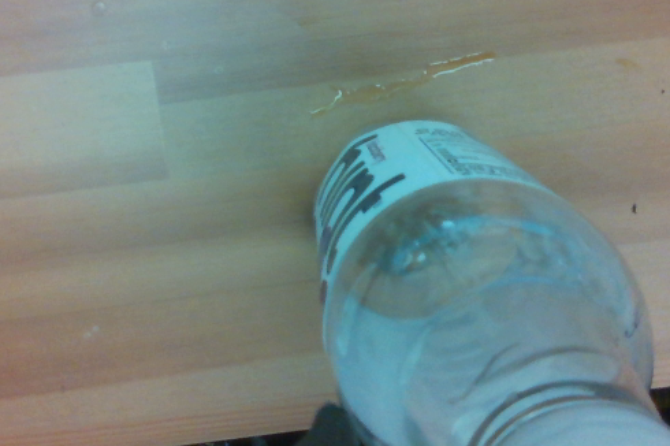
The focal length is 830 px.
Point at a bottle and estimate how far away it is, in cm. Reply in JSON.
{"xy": [472, 318], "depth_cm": 14.5}
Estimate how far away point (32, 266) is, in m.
0.295
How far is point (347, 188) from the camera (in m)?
0.219
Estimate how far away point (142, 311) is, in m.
0.298
